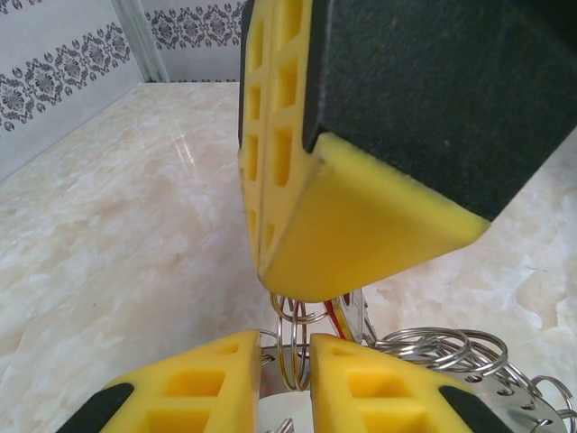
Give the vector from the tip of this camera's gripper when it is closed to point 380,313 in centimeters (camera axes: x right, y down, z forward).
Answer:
(6.9, 3.3, 15.8)

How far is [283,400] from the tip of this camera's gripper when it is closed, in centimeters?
14.8

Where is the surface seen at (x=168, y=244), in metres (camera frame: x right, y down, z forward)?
(-0.110, 0.024, 0.341)

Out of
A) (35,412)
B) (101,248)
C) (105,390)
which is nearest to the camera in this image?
(105,390)

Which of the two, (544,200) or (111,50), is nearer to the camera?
(544,200)

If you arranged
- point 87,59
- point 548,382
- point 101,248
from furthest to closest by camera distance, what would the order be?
point 87,59
point 101,248
point 548,382

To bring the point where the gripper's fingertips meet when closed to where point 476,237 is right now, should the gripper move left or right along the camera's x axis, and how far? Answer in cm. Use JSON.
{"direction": "right", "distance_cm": 3.2}

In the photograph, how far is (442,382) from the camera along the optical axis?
0.07 metres

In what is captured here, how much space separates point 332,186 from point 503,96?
1.21 inches

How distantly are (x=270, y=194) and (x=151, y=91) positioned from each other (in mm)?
679

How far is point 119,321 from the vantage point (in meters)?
0.28

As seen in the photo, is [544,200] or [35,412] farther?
[544,200]

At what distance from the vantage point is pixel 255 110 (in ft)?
0.26

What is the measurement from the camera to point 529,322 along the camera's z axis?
0.23m

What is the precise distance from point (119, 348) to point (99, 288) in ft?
0.24

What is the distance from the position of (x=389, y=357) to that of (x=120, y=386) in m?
0.05

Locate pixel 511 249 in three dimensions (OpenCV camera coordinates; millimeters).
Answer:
(178, 23, 273)

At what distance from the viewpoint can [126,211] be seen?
391 millimetres

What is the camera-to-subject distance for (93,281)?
0.32m

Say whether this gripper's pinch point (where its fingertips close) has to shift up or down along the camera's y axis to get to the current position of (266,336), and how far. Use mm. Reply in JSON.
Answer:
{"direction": "down", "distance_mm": 49}

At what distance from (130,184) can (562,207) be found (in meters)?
0.44

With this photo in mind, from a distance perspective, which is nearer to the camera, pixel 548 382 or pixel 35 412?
pixel 548 382

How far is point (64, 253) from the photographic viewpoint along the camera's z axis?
35.7 cm

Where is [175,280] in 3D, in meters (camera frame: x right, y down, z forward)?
(-0.093, 0.052, 0.306)

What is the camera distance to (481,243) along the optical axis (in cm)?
28.2

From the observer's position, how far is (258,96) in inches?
3.07

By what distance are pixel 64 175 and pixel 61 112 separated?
192 mm
